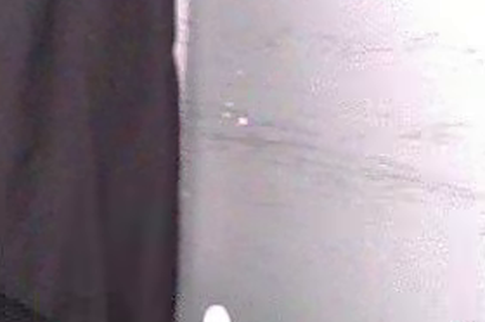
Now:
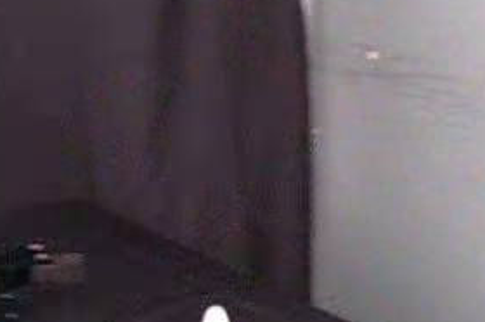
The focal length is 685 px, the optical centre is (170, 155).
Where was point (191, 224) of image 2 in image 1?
[49, 287]
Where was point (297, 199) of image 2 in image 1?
[162, 265]
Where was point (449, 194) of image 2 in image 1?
[313, 266]
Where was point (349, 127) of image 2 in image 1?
[217, 192]
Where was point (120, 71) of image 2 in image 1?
out of view
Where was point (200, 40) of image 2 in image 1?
[68, 93]
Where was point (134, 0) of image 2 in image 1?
[0, 46]
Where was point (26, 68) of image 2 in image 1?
out of view
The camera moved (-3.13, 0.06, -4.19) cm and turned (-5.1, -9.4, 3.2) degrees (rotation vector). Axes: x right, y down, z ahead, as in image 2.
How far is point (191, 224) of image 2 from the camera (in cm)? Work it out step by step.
Same point in image 1: (49, 287)
Lens distortion: small
With the camera's turn undone = (49, 287) rotated by (5.1, 9.4, -3.2) degrees = (169, 226)
Shift in x = 169 - 191 = -22 px
Pixels from centre = 169 - 170 = -1 px
Depth = (focal length * move right - pixels from centre * move ahead) / shift = (685 * (-3.13) - (-1) * (-4.19)) / (-22) = (-2144.05 - 4.19) / (-22) = -2148.24 / (-22) = 97.6 cm
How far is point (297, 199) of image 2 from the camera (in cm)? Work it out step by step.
Same point in image 1: (162, 265)
Lens distortion: small
With the camera's turn undone = (162, 265) rotated by (5.1, 9.4, -3.2) degrees = (279, 201)
Shift in x = 279 - 297 = -18 px
Pixels from centre = 279 - 170 = 109 px
Depth = (focal length * move right - pixels from centre * move ahead) / shift = (685 * (-3.13) - 109 * (-4.19)) / (-18) = (-2144.05 - (-456.71)) / (-18) = -1687.34 / (-18) = 93.7 cm
